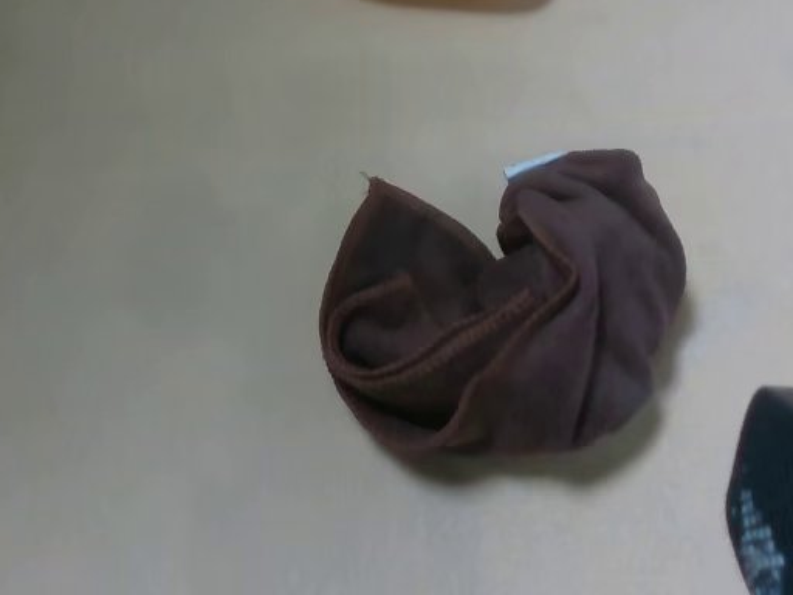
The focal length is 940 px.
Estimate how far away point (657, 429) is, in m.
0.36
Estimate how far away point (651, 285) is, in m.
0.35
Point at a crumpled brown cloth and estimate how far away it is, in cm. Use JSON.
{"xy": [510, 309], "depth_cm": 32.5}
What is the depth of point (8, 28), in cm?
47.4
